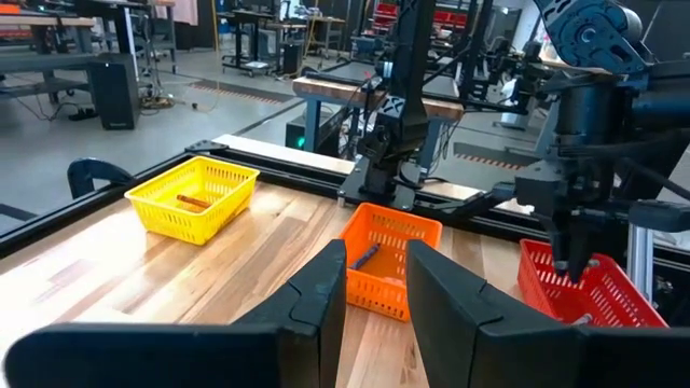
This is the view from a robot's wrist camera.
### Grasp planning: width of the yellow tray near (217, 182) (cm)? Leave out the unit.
16.8

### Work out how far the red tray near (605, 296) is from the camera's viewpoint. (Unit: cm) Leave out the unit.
41.4

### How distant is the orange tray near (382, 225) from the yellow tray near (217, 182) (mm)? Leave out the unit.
274

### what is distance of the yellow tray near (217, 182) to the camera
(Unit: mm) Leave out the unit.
560

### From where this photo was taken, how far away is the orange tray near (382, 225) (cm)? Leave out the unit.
48.8

